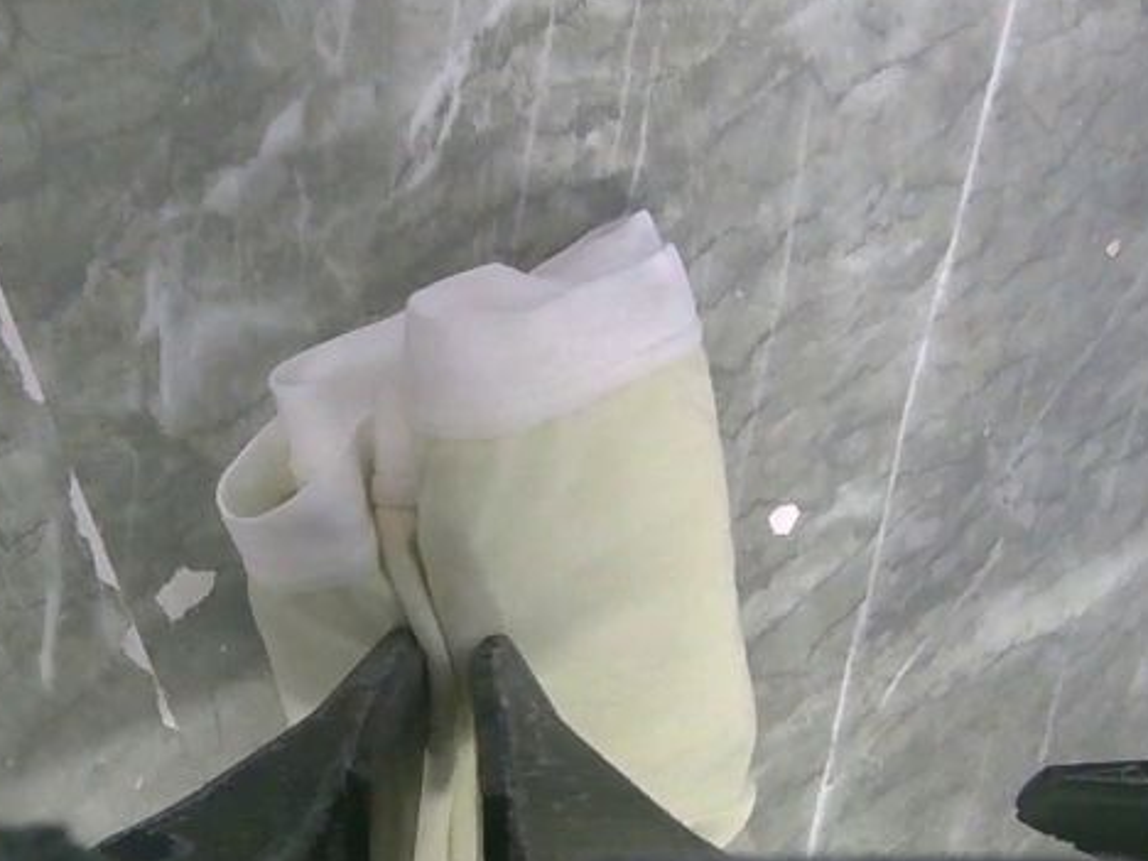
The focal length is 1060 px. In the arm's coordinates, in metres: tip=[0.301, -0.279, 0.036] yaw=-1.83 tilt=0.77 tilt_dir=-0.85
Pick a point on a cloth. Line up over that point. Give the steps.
Cloth: pixel (474, 486)
Where the gripper would land: (446, 648)
Offset right in the image ~ 0.003 m
Offset up in the image ~ 0.024 m
Image right, in the arm's axes = (cos(yaw), sin(yaw)) = (cos(-1.83), sin(-1.83)) = (-0.256, -0.967)
Image up, in the arm's axes = (-sin(yaw), cos(yaw)) = (0.967, -0.256)
Move = offset right * image right + offset up * image up = 0.003 * (-0.256, -0.967) + 0.024 * (0.967, -0.256) = (0.022, -0.009) m
Target = tip + move = (0.301, -0.279) + (0.022, -0.009) = (0.323, -0.288) m
Length of the move = sqrt(0.022**2 + (-0.009)**2) = 0.024 m
Already lined up (within 0.02 m)? 0.024 >= 0.02, so no
